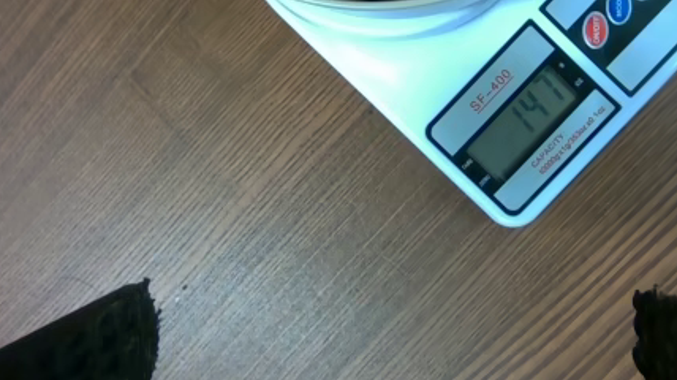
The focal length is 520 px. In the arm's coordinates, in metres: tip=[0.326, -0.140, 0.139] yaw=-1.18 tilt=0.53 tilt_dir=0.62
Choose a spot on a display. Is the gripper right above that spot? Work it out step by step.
Display: pixel (530, 116)
Spot straight below the gripper: (448, 224)
Error right in the image ≈ 0.036 m
Error up in the image ≈ 0.050 m
Image right, in the arm's axes = (cos(yaw), sin(yaw)) = (cos(-1.18), sin(-1.18)) = (0.381, -0.925)
Image up, in the arm's axes = (-sin(yaw), cos(yaw)) = (0.925, 0.381)
Move = error right × image right + error up × image up = 0.036 × (0.381, -0.925) + 0.050 × (0.925, 0.381) = (0.060, -0.014) m
Goal = tip + move = (0.326, -0.140) + (0.060, -0.014) = (0.386, -0.154) m
Length of the move = √(0.060² + (-0.014)²) = 0.062 m
Lined up (within 0.02 m)? 0.062 ≥ 0.02, so no
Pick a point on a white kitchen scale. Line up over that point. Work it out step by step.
White kitchen scale: pixel (510, 91)
Spot straight below the gripper: (448, 224)
Error right in the image ≈ 0.027 m
Error up in the image ≈ 0.060 m
Image right, in the arm's axes = (cos(yaw), sin(yaw)) = (cos(-1.18), sin(-1.18)) = (0.381, -0.925)
Image up, in the arm's axes = (-sin(yaw), cos(yaw)) = (0.925, 0.381)
Move = error right × image right + error up × image up = 0.027 × (0.381, -0.925) + 0.060 × (0.925, 0.381) = (0.066, -0.002) m
Goal = tip + move = (0.326, -0.140) + (0.066, -0.002) = (0.392, -0.142) m
Length of the move = √(0.066² + (-0.002)²) = 0.066 m
Lined up already (within 0.02 m)? 0.066 ≥ 0.02, so no
